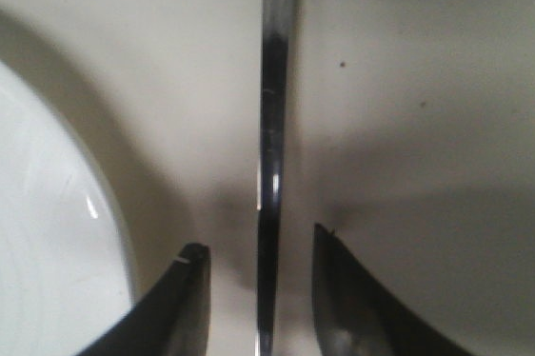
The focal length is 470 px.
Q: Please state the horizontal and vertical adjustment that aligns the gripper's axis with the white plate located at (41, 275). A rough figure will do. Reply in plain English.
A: The in-plane displacement from the gripper axis to the white plate located at (41, 275) amounts to 0.07m left and 0.02m down.
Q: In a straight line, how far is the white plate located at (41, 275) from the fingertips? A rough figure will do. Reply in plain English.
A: The gap from the gripper tips to the white plate located at (41, 275) is around 0.08m.
